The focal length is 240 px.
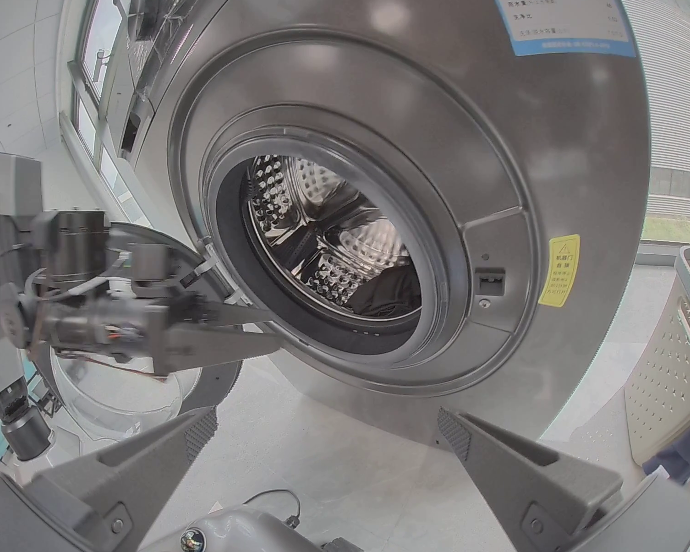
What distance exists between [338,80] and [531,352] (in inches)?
9.65

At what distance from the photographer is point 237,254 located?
1.137 feet

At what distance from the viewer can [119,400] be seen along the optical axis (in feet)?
1.02

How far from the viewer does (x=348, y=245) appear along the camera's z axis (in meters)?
0.62

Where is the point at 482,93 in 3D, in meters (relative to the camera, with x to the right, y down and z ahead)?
(0.068, -0.089, 0.091)

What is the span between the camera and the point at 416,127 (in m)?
0.12

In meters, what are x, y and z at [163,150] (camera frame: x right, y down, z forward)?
(-0.223, -0.164, 0.230)

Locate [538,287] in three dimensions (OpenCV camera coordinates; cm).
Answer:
(13.0, 0.6, 13.6)

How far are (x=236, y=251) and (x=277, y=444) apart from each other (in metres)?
0.55

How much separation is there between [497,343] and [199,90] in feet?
1.13

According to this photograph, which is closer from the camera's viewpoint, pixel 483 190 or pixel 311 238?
pixel 483 190

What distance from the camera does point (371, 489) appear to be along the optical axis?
0.40 meters

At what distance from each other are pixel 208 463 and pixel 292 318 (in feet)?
2.02

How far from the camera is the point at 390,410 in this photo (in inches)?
15.47

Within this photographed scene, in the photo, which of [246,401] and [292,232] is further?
[246,401]

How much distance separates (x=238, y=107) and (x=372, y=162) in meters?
0.12

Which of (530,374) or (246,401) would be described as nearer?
(530,374)

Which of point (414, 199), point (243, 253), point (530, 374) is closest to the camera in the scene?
point (414, 199)

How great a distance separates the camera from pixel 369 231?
1.825 ft

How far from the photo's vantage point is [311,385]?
538mm

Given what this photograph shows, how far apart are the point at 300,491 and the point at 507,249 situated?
629mm

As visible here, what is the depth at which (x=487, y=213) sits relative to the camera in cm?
13.3

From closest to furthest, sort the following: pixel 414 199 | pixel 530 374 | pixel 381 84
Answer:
1. pixel 381 84
2. pixel 414 199
3. pixel 530 374
